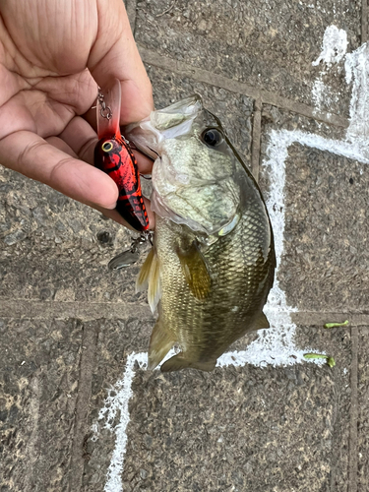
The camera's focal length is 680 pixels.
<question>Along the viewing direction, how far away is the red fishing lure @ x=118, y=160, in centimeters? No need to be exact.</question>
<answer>It's roughly 34 centimeters from the lens.</answer>
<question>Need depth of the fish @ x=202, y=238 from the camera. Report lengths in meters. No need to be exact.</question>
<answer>0.38 meters.</answer>
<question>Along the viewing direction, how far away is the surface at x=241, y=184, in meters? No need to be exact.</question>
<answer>Its depth is about 0.39 meters.</answer>
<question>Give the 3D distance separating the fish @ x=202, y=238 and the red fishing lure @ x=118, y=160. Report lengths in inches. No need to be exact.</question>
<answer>~3 inches</answer>
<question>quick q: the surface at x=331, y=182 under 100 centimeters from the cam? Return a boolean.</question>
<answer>True</answer>
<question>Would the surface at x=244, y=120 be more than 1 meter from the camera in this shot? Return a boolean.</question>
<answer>False</answer>
